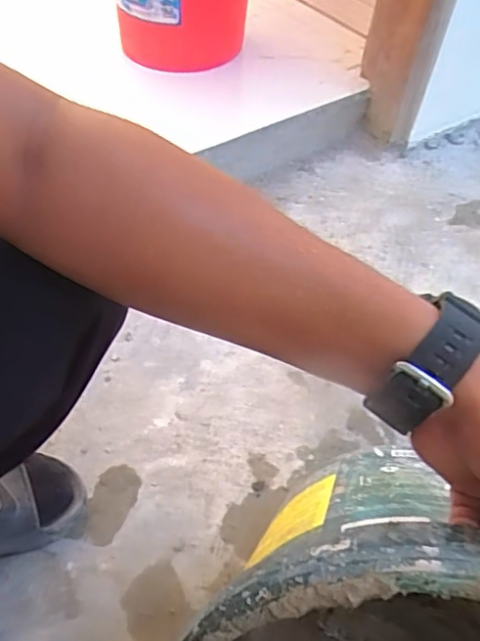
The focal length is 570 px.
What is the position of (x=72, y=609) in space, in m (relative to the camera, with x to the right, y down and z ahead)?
(-0.177, 0.304, 0.598)

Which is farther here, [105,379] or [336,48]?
[336,48]

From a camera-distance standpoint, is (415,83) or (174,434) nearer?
(174,434)

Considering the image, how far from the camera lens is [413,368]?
0.822ft

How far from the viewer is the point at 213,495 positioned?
0.68 meters

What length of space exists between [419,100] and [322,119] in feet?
0.63

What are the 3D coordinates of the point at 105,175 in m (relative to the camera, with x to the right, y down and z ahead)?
(-0.068, -0.073, 0.277)

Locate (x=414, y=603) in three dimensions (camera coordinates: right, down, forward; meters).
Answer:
(0.133, 0.216, 0.455)

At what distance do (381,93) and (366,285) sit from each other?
962mm

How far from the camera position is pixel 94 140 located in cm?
28.0

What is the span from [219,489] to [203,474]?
0.03m

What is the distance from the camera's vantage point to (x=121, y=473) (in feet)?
2.25

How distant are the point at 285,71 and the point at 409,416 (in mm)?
991

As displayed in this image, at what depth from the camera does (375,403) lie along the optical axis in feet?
0.93

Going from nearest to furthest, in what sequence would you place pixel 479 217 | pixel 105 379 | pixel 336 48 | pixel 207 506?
pixel 207 506
pixel 105 379
pixel 479 217
pixel 336 48

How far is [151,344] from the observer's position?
2.640ft

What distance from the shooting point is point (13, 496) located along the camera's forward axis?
612 millimetres

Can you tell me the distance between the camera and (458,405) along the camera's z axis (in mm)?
249

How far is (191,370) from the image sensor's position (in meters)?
0.78

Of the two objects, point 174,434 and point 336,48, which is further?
point 336,48

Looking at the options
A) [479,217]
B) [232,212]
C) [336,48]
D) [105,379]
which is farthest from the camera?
[336,48]

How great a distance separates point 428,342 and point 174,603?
0.48 meters

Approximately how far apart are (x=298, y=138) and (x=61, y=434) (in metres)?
0.67
